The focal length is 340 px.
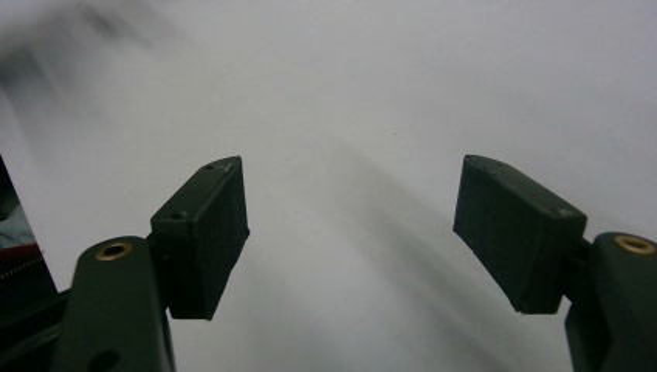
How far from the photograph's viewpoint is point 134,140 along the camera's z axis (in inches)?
9.16

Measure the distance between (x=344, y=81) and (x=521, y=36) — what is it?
9.8 centimetres

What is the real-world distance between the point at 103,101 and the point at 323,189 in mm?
211

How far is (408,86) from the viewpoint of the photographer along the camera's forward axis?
7.33 inches

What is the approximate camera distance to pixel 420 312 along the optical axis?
13.3cm

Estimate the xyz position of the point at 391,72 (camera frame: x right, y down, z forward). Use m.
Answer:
(0.037, -0.066, 0.194)

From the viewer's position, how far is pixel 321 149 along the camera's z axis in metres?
0.183

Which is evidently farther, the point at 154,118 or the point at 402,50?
the point at 154,118

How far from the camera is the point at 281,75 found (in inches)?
8.63

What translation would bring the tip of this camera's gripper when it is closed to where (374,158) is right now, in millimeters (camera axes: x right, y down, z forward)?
(15, -20, 58)

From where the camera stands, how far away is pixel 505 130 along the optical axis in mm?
158

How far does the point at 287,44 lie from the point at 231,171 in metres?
0.166

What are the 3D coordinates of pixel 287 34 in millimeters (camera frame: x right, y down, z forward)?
(-29, -106, 237)

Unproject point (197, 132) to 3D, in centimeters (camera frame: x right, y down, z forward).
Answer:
(-8.4, -3.4, 21.7)

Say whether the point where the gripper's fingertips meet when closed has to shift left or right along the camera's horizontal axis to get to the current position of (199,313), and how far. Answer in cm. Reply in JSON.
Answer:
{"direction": "left", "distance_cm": 3.8}

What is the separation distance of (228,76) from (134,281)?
0.198m

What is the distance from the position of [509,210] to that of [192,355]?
14.5 centimetres

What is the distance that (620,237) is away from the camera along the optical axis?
0.223 ft

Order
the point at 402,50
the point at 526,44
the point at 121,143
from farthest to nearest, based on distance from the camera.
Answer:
the point at 121,143
the point at 402,50
the point at 526,44

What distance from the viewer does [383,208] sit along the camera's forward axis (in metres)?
0.157

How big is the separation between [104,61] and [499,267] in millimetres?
342

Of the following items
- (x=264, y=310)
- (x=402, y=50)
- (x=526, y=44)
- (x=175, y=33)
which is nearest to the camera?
(x=264, y=310)

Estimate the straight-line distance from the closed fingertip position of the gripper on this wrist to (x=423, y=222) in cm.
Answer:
5.0

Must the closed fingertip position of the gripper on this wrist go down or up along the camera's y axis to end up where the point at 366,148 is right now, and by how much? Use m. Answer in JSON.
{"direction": "up", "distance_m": 0.026}

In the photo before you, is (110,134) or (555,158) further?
(110,134)

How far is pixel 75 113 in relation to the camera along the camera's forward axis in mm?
270
